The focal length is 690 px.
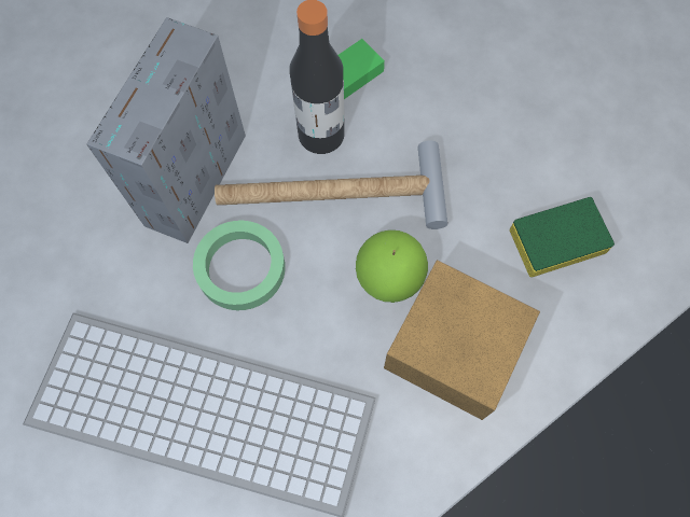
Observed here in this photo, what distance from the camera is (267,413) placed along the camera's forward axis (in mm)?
760

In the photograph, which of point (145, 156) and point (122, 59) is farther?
point (122, 59)

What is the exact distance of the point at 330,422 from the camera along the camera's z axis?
2.478 ft

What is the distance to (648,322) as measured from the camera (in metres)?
0.809

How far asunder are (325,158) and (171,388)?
0.337 metres

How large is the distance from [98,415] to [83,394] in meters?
0.030

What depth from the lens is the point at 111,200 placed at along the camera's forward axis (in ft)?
2.853

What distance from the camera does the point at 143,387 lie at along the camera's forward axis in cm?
77.1

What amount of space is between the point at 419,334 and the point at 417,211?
19.3 centimetres

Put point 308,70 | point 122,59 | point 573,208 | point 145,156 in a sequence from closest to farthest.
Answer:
1. point 145,156
2. point 308,70
3. point 573,208
4. point 122,59

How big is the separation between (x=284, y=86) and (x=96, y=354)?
1.355 feet

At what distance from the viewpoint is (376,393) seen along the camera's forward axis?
0.783 m

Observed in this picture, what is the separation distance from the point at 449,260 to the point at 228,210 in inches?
10.96

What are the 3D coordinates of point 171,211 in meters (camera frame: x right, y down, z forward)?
(-0.189, -0.051, 0.768)

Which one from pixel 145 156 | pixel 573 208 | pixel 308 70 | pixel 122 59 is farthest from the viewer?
pixel 122 59

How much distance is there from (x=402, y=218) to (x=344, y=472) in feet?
1.021

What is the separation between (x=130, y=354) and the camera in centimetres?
78.7

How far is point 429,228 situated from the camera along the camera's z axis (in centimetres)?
85.1

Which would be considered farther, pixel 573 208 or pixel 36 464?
pixel 573 208

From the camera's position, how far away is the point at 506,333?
72.8cm

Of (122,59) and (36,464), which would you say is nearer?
(36,464)

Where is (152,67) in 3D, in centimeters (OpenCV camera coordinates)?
(-19.1, -19.0, 70.0)

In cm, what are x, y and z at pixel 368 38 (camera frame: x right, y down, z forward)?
(3.2, -30.3, 95.4)
